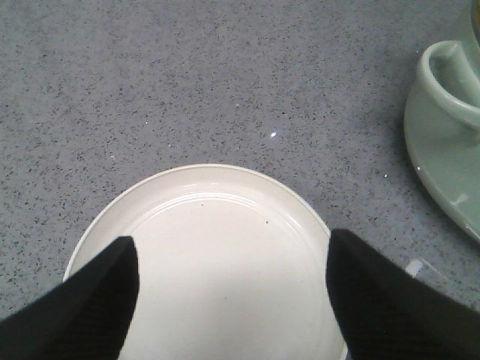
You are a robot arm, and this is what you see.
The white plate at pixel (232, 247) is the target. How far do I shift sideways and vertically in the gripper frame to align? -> It's 0.1 inches to the right and 3.8 inches down.
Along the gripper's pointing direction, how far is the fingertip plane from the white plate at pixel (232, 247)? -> 5.8 inches in the pointing direction.
